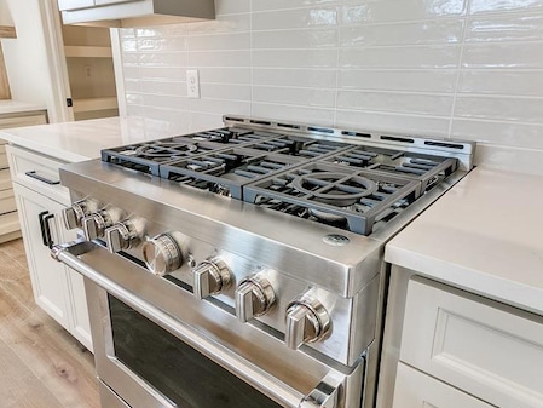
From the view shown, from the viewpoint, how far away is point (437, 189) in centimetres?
81

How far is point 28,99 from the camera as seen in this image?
101 inches

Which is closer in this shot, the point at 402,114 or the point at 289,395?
the point at 289,395

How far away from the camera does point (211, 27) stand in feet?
4.69

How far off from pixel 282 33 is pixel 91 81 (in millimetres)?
2359

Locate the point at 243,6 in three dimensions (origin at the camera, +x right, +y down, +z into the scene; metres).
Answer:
(-0.10, -0.70, 1.33)

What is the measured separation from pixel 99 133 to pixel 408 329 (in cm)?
127

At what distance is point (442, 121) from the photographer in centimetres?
103

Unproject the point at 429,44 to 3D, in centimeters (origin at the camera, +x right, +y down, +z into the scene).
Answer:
(41, -42, 100)

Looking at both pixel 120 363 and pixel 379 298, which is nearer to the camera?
pixel 379 298

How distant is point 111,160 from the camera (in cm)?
100

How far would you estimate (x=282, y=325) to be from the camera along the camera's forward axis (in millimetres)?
646

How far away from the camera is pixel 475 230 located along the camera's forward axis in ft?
2.07

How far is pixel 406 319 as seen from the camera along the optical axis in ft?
2.05

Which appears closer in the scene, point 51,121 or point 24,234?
point 24,234

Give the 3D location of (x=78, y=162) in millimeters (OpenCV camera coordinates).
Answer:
(-529, -114, 1027)

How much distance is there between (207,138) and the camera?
3.98 feet

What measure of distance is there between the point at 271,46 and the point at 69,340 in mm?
1511

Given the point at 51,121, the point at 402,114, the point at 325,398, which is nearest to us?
the point at 325,398

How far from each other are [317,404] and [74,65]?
10.3 ft

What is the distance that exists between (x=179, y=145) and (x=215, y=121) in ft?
1.50

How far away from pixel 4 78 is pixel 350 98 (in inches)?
107

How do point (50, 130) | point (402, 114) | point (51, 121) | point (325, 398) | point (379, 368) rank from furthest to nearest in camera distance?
point (51, 121) → point (50, 130) → point (402, 114) → point (379, 368) → point (325, 398)
